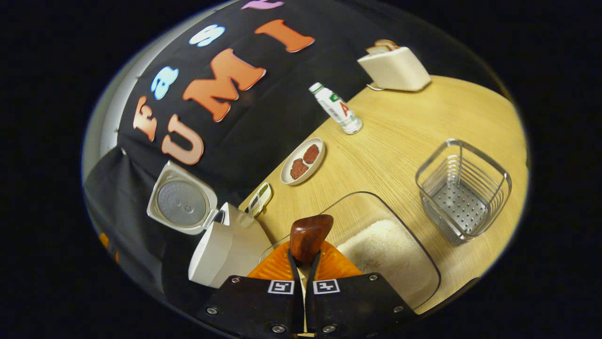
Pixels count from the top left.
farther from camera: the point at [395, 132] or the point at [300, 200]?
point at [300, 200]
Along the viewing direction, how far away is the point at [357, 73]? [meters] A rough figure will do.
0.57
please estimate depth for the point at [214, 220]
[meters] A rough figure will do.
0.43
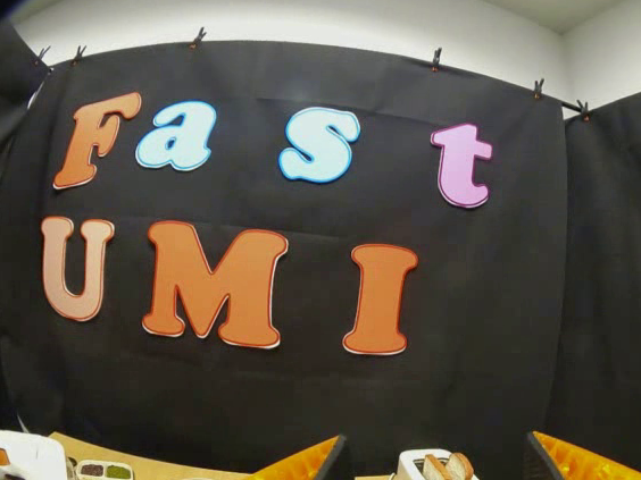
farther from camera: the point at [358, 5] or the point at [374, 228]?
point at [358, 5]
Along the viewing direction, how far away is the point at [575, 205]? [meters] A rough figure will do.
0.90
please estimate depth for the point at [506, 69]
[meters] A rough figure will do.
1.38
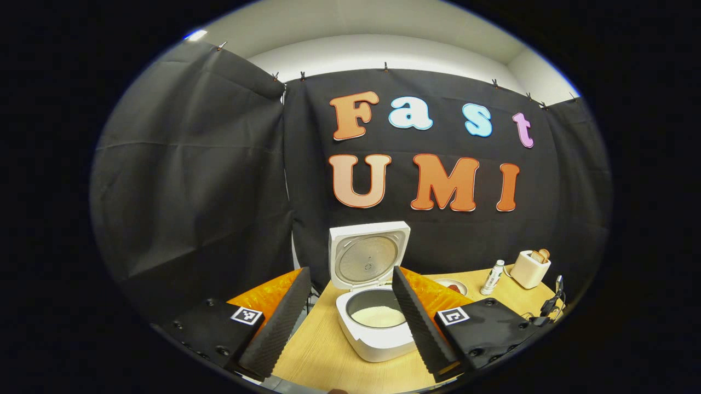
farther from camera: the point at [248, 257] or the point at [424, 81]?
point at [424, 81]
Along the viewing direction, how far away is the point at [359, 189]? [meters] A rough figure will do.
0.85
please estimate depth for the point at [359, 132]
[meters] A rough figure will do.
0.81
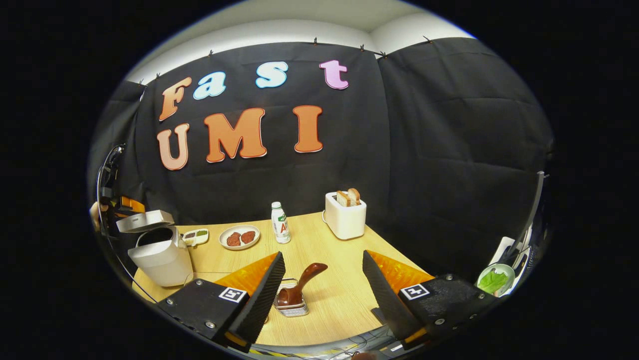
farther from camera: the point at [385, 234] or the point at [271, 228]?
point at [385, 234]
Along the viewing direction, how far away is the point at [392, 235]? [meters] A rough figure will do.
0.98
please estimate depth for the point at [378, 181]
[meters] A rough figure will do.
1.03
